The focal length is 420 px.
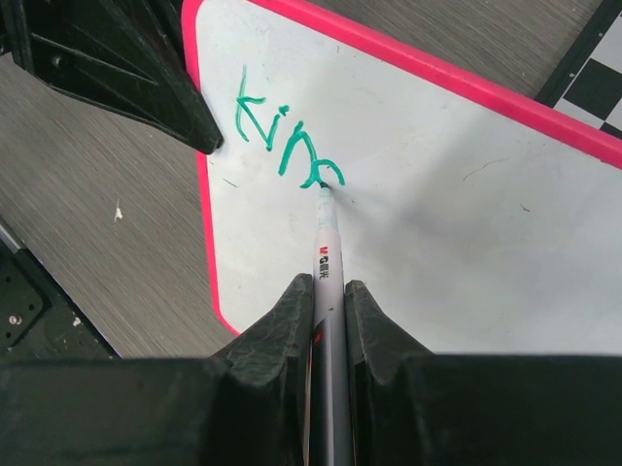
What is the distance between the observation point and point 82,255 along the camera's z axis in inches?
17.26

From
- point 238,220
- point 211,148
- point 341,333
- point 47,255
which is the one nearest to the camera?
point 341,333

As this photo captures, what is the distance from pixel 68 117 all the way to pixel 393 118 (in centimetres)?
41.8

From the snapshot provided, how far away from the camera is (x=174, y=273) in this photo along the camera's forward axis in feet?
1.342

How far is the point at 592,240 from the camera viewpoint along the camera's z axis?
0.135 meters

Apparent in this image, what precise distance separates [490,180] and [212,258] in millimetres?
199

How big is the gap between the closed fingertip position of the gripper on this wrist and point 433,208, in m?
0.053

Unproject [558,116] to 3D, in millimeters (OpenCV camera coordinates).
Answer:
(73, -34, 118)

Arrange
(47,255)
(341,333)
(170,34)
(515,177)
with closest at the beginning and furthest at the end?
1. (341,333)
2. (515,177)
3. (170,34)
4. (47,255)

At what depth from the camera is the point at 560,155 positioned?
12.3 centimetres

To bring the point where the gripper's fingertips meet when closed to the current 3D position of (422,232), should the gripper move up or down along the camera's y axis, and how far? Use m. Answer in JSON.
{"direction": "up", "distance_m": 0.020}

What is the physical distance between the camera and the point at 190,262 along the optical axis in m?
0.405

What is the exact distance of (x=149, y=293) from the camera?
1.364 feet

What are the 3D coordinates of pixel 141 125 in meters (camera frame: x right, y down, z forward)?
(-0.166, -0.105, 0.425)

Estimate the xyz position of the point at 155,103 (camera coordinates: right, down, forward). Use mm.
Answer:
(-68, -57, 190)

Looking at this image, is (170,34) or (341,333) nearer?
(341,333)

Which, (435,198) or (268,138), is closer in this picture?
(435,198)

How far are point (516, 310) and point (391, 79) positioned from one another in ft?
0.363

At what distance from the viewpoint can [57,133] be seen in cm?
45.1

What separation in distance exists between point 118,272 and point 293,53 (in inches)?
13.64

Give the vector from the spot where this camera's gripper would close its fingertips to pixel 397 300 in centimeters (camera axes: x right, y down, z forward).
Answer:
(3.8, 1.5, 6.4)

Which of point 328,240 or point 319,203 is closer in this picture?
point 328,240

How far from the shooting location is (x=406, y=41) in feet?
1.172

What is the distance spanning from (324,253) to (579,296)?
100mm

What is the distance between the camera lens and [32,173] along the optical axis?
45.9 centimetres

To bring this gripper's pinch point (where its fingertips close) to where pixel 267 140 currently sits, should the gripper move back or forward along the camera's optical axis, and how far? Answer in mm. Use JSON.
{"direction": "forward", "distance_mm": 38}

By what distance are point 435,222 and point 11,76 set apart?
0.507 m
